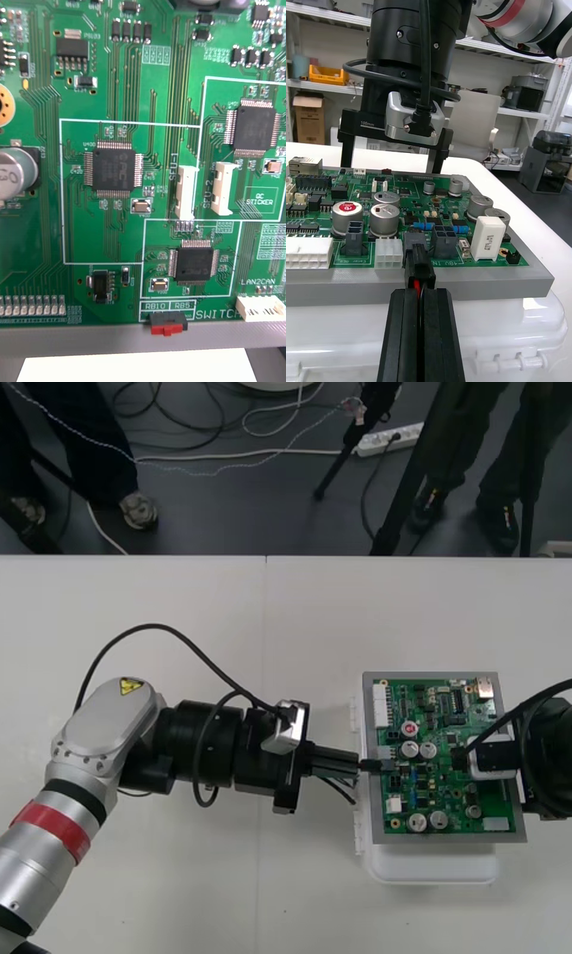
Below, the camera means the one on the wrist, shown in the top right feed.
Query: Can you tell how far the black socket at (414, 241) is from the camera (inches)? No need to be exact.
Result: 5 in or so.
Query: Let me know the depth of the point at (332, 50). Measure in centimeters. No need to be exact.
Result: Around 242 cm.
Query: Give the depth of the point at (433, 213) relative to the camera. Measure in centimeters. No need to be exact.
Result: Maybe 18 cm.
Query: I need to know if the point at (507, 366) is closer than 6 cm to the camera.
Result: no
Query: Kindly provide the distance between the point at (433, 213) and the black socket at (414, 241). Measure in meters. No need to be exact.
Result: Looks like 0.05 m.
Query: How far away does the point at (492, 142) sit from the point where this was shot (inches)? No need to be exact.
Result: Roughly 83 in.
